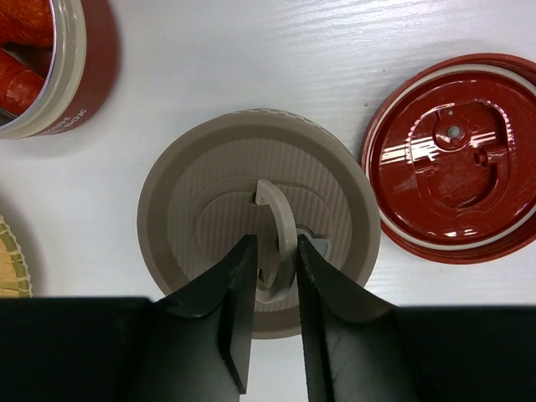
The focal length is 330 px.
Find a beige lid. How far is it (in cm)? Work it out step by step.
Location: (198, 208)
Edges: (139, 205), (372, 194)
Size in the image = sqrt((372 - 139)**2 + (205 - 194)**2) = 233 px
Physical size ~ 10.7 cm
Depth = focal length * physical size / size in the image = 330 * 10.7 / 233 = 15.2 cm
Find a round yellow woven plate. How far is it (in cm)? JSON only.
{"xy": [15, 285], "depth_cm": 23.9}
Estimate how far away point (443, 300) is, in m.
0.22
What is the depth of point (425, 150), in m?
0.19
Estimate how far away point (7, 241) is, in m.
0.23
